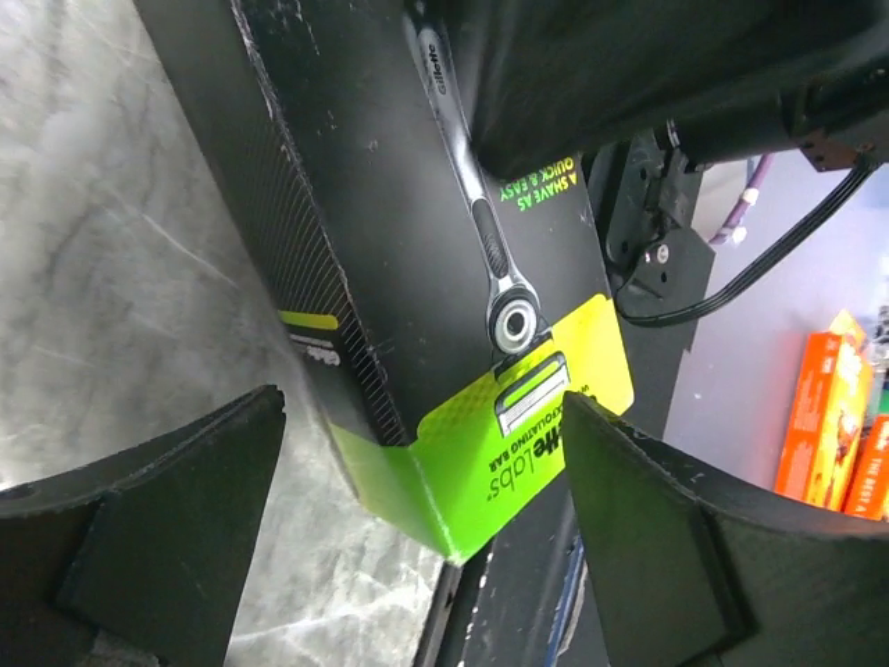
nearest to gripper (the orange pack near (820, 455) | the black-and-lime pack near (439, 291)) ... black-and-lime pack
